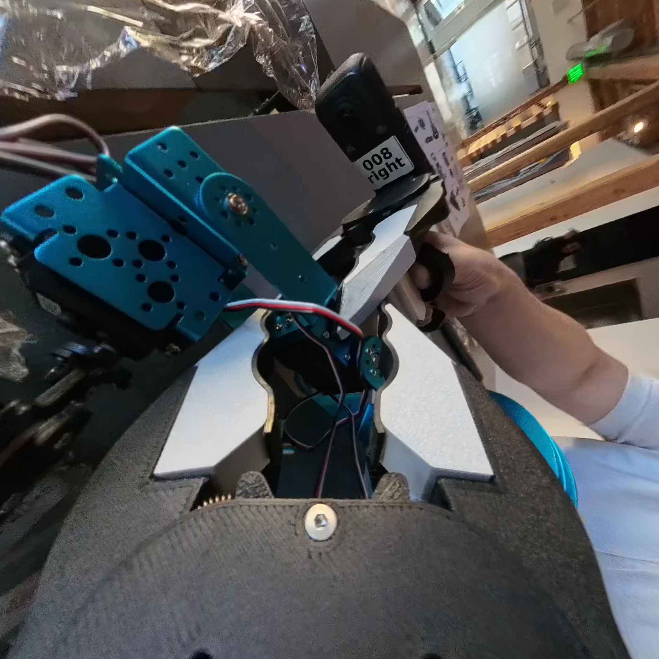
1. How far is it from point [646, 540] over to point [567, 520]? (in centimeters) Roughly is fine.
Roughly 48 centimetres in a straight line.
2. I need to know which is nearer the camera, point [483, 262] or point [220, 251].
Going with point [220, 251].
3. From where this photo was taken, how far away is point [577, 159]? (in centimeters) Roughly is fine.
It's roughly 497 centimetres from the lens.
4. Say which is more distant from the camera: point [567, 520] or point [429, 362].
Point [429, 362] is the farther one.
